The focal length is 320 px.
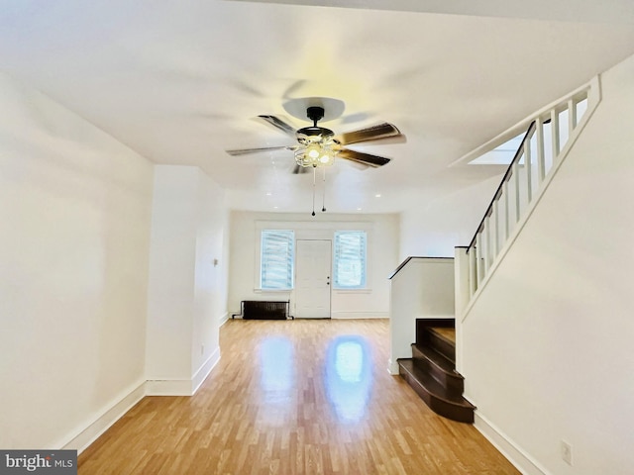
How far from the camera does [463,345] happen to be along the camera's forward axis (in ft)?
10.2

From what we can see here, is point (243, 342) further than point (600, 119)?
Yes

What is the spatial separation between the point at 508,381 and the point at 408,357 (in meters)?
1.83

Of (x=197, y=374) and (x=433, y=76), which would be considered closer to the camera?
(x=433, y=76)

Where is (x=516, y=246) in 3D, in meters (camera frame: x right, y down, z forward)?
(1.49, 0.07, 2.41)

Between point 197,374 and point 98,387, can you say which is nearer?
point 98,387

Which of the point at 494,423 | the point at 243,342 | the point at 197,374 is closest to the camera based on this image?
the point at 494,423

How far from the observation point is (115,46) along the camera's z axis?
148 cm

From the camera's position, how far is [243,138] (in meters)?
2.67

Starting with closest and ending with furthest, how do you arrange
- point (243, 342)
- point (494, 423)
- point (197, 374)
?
point (494, 423) → point (197, 374) → point (243, 342)

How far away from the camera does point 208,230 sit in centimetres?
403

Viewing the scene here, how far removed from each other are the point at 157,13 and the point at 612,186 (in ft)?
7.44

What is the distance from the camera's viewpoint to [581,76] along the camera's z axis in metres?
1.72

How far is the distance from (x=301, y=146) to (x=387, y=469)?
2308 mm

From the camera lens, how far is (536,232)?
2205 millimetres

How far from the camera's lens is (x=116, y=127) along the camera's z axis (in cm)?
249

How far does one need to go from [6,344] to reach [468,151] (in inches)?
142

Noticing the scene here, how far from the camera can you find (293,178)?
13.7 ft

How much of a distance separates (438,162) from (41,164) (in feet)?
10.8

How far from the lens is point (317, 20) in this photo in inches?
52.0

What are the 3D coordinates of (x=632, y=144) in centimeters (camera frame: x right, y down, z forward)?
(152, -45, 156)

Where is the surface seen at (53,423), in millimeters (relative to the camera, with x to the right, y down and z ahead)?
(-1753, 1238, 2152)

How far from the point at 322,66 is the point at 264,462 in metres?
2.61
